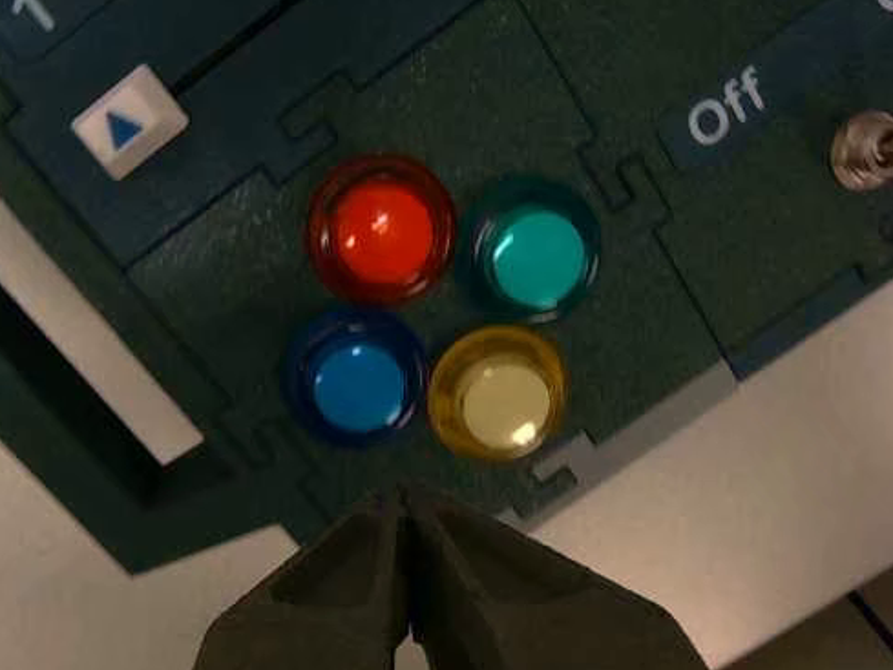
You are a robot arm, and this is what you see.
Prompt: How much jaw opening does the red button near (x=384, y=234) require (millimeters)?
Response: 31 mm, roughly.

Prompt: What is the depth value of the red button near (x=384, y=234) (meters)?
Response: I'd estimate 0.162 m.

